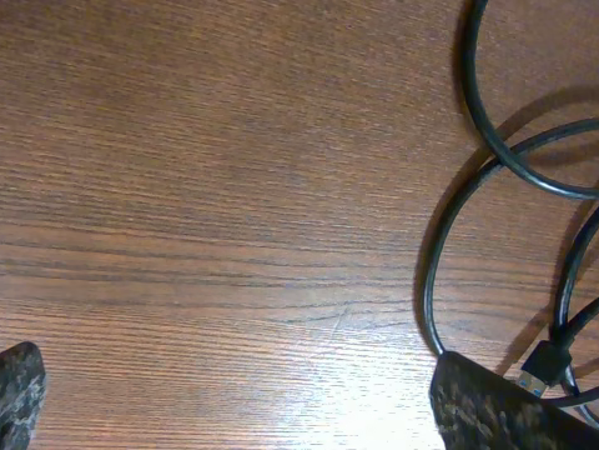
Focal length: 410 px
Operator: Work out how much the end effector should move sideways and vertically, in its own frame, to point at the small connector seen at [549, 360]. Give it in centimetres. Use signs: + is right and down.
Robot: 15.7, 8.2
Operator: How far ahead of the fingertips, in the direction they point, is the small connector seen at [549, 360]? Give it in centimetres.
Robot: 8.5
